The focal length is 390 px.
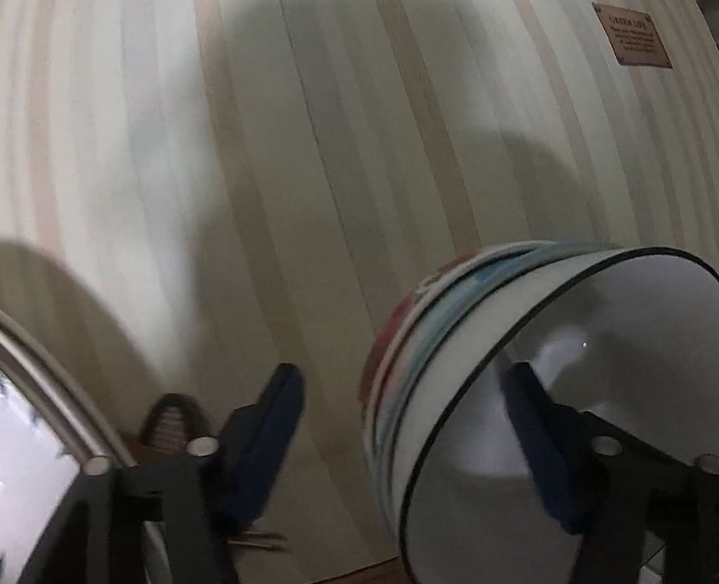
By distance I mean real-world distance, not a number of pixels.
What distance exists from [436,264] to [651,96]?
212 mm

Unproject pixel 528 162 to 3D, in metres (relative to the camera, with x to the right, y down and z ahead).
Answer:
(0.085, -0.066, 0.178)

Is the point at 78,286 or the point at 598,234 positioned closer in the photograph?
the point at 78,286

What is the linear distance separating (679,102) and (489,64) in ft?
0.609

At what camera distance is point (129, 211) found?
5.78 inches

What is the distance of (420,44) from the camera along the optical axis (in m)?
0.162

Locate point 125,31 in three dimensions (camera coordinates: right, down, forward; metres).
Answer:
(-0.121, -0.123, 0.135)

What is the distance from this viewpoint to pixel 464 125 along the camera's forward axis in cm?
17.0

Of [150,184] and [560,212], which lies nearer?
[150,184]

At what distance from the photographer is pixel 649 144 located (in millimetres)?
196

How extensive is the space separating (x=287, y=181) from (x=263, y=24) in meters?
0.080

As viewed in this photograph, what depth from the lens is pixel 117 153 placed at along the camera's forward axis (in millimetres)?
143

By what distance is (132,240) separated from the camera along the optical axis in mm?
148

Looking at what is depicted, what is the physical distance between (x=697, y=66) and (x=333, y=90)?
33.2 centimetres

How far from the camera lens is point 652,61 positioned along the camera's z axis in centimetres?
19.2

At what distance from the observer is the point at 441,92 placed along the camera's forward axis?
16.6 cm

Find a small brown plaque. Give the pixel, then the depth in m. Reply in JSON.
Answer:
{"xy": [633, 36], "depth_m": 0.187}

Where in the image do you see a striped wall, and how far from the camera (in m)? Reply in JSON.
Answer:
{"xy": [337, 89], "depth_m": 0.158}
